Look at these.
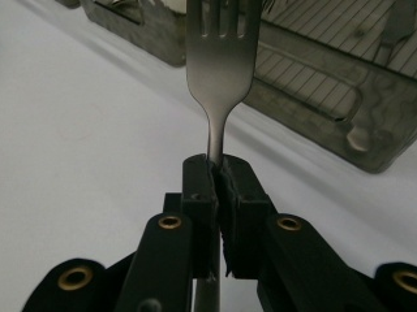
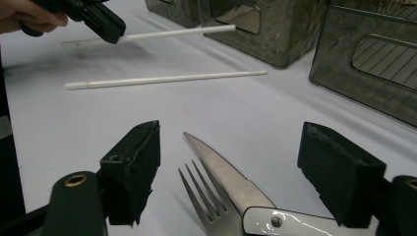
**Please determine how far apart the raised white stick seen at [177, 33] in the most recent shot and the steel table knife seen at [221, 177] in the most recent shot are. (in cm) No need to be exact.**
~23cm

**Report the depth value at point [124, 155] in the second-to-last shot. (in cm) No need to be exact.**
~21cm

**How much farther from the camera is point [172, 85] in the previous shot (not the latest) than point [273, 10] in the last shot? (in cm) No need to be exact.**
4cm

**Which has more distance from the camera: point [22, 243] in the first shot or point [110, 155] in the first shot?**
Point [110, 155] in the first shot

